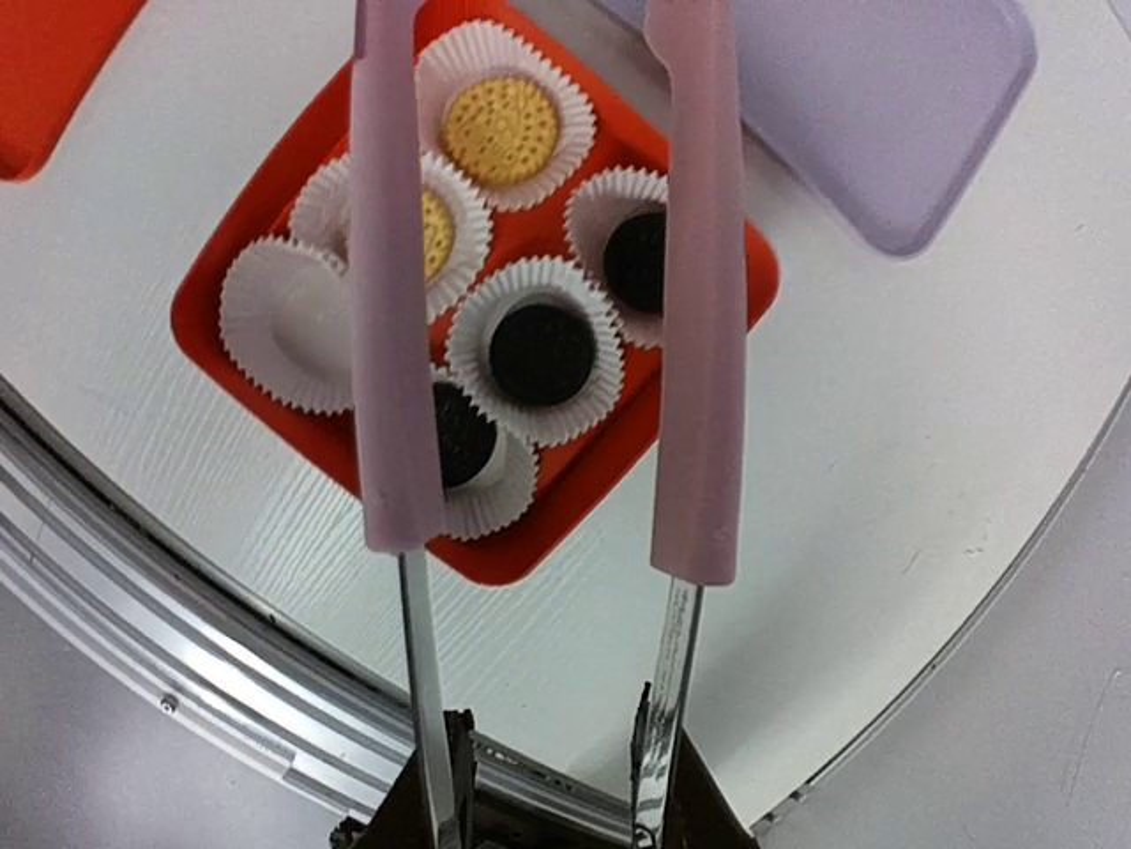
Q1. If I put my fingers on the right side of the paper cup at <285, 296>, from the camera's view, are they between the paper cup and the golden cookie at <500, 131>?
A1. Yes

Q2. If you read the image row by row starting at the top edge, which of the golden cookie at <500, 131> or the black cookie at <543, 345> comes up first?
A2. The golden cookie

Q3. Suppose the image is cut in two down the middle and only the right piece is saved. Is the paper cup in the saved piece?
A3. No

